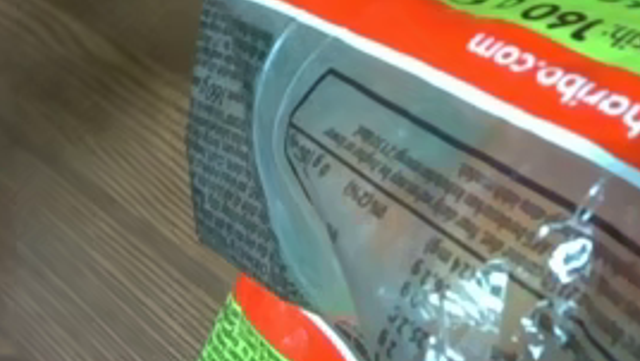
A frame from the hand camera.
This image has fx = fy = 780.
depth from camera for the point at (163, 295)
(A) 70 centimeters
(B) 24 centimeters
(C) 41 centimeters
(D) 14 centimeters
(C)
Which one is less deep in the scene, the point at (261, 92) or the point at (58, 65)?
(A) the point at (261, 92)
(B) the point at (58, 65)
(A)
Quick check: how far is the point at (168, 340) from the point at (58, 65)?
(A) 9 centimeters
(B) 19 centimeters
(B)
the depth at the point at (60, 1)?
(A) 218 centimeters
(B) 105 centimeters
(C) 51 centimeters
(C)
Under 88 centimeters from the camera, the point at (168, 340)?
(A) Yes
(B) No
(A)
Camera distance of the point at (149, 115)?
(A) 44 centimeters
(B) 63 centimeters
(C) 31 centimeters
(A)
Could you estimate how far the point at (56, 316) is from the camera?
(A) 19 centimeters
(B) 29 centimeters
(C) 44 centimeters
(C)
